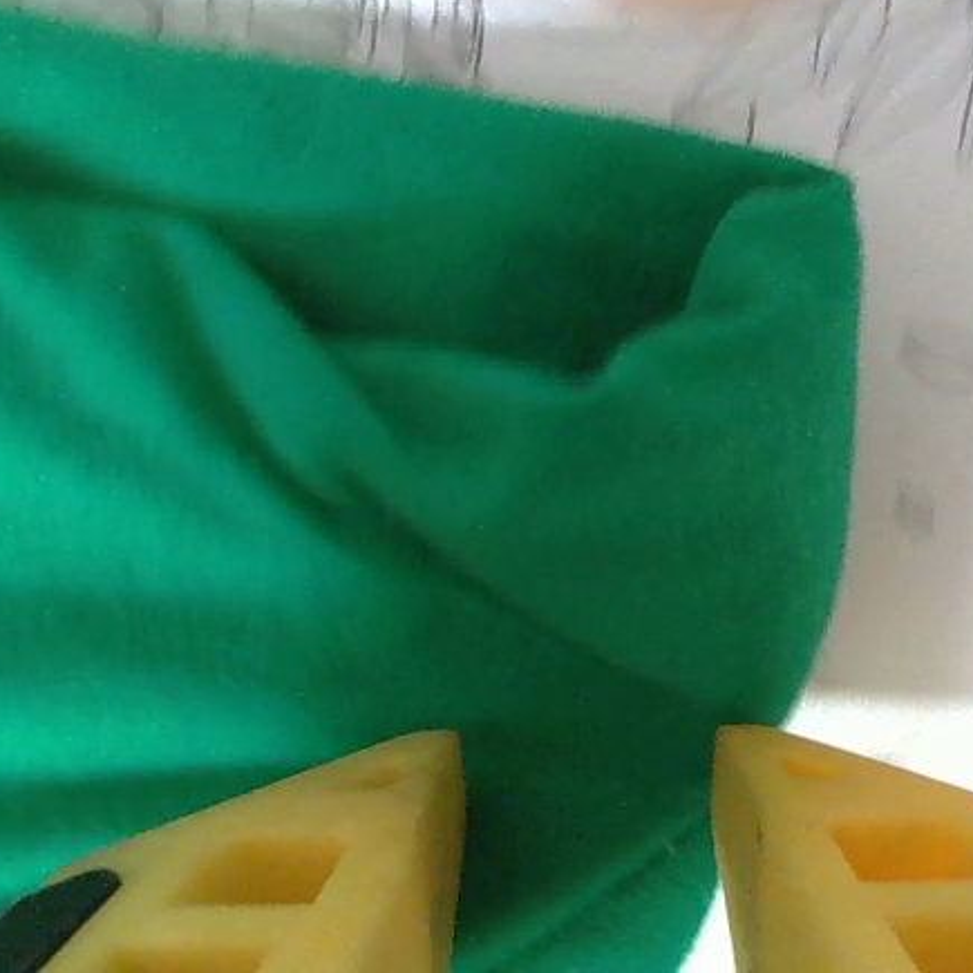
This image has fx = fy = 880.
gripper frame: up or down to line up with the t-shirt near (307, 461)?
Up.
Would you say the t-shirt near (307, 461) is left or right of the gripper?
Left.
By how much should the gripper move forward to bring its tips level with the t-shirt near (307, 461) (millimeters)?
12 millimeters.
